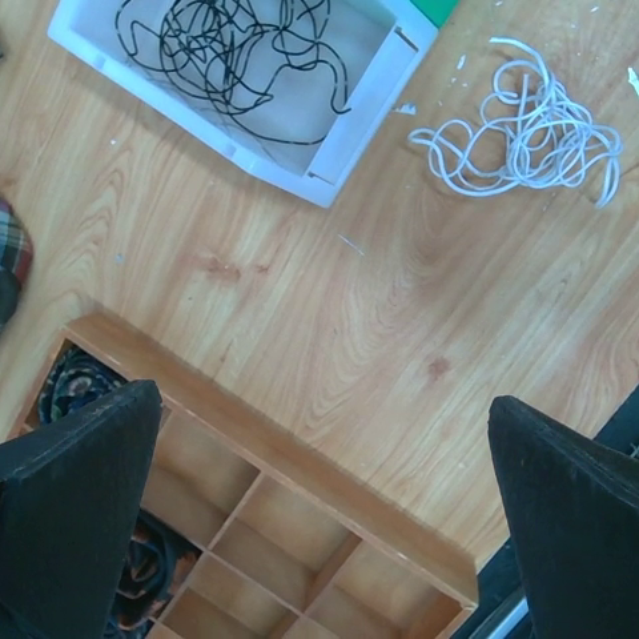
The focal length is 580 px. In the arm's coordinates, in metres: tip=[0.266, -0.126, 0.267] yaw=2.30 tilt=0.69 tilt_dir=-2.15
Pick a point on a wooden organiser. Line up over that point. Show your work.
Wooden organiser: at (320, 566)
Going straight down, the gripper lands at: (404, 276)
Gap right in the picture ≈ -0.056 m
Gap up in the picture ≈ -0.234 m
Picture right, in the arm's axes = (cos(yaw), sin(yaw)) = (cos(2.30), sin(2.30)) = (-0.666, 0.746)
Picture up, in the arm's axes = (-sin(yaw), cos(yaw)) = (-0.746, -0.666)
Move = gap right × picture right + gap up × picture up = -0.056 × (-0.666, 0.746) + (-0.234) × (-0.746, -0.666) = (0.212, 0.114) m
New position = tip + move = (0.266, -0.126) + (0.212, 0.114) = (0.478, -0.012) m
Length of the move = √(0.212² + 0.114²) = 0.241 m
Already lined up (within 0.02 m)? 0.241 ≥ 0.02, so no
